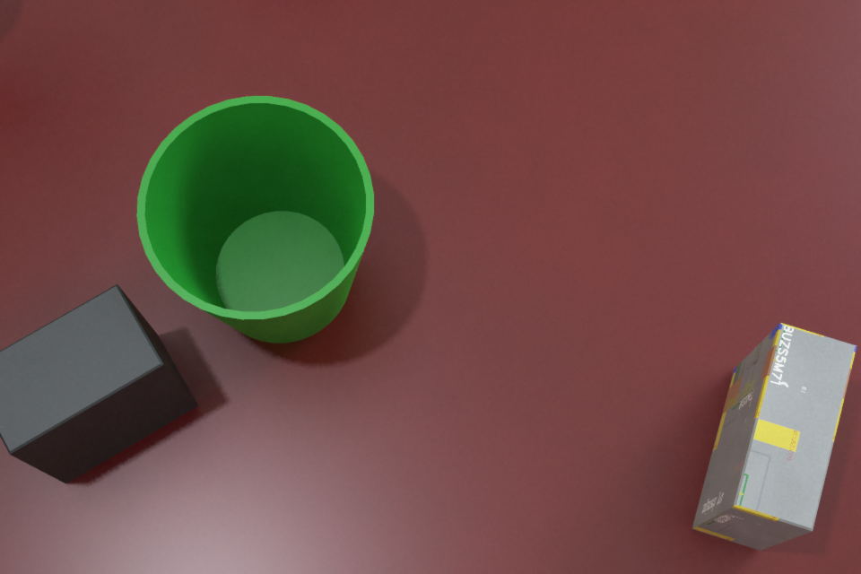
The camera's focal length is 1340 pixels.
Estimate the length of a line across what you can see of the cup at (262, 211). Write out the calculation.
True size ~ 9.0 cm
Edge pixels: (156, 151), (357, 266)
Apparent size = sqrt((357 - 156)**2 + (266 - 151)**2) = 232 px
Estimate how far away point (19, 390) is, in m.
0.50
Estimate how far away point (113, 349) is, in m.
0.50
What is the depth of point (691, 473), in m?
0.57
